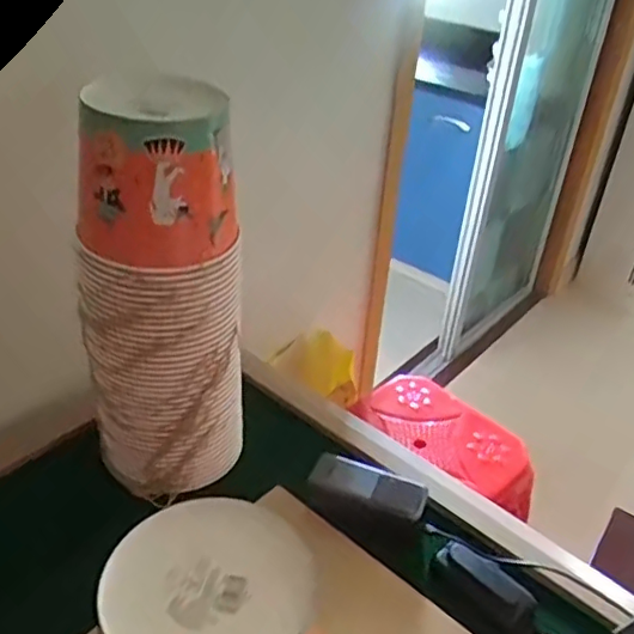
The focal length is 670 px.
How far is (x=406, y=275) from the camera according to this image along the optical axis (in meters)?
2.60

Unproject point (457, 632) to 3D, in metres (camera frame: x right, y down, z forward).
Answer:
(0.139, 0.311, 0.658)

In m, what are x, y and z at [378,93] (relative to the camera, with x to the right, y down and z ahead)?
(0.125, -0.451, 1.348)

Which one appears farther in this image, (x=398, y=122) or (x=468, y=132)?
(x=468, y=132)

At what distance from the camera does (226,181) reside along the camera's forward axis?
0.62 metres

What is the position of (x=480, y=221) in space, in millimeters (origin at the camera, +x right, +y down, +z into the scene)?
(549, -320, 2243)

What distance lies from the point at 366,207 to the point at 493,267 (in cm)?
130.5

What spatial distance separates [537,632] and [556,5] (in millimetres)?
1969

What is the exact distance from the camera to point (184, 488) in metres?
0.78

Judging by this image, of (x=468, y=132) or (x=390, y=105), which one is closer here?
(x=390, y=105)

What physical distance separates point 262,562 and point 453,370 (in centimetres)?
202.2

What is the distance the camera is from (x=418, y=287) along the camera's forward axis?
2.62m

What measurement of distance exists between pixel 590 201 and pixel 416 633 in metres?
2.41

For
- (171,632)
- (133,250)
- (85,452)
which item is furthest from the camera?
(85,452)

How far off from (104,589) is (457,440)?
77.0 centimetres

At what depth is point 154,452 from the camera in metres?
0.74

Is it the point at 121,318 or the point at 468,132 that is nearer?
the point at 121,318

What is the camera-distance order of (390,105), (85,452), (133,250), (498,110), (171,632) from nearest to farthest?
(171,632), (133,250), (85,452), (390,105), (498,110)

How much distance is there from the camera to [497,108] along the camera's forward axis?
82.97 inches

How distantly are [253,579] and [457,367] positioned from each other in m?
2.06

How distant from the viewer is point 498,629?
2.289 ft

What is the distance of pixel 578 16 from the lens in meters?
2.18

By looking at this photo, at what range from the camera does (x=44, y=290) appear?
89.7cm
